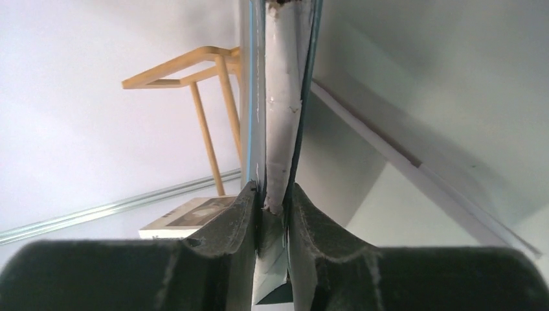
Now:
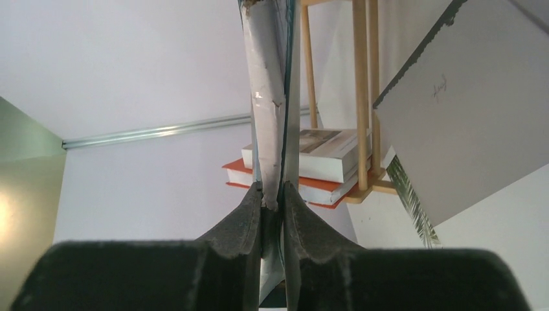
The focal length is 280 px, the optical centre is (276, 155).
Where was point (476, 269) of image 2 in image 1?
on the gripper
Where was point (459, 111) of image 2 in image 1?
[297, 170]
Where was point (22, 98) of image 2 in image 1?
out of view
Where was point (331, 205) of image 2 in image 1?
hidden
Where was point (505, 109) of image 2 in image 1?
[322, 166]
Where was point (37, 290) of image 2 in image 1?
on the gripper
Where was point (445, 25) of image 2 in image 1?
hidden
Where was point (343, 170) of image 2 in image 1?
hidden
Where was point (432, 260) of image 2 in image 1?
on the gripper
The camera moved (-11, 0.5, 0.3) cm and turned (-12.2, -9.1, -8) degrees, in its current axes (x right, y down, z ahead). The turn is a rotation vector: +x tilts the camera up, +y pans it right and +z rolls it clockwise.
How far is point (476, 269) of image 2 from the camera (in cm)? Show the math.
In image 1: it moves with the camera, so can't triangulate
Depth ~ 3.2 cm
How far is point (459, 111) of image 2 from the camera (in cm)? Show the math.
In image 1: (297, 170)
Lens distortion: small
With the camera's turn undone = (297, 170) rotated by (12.2, 9.1, 8) degrees = (345, 116)
Parallax in x = 345 - 459 = -114 px
Pixels from centre = 345 - 276 = 69 px
Depth = (focal length * move right - pixels from centre * move ahead) / parallax = (280 * (-11) - 69 * 0.3) / (-114) = (-3080 - 20.7) / (-114) = -3100.7 / (-114) = 27.2 cm
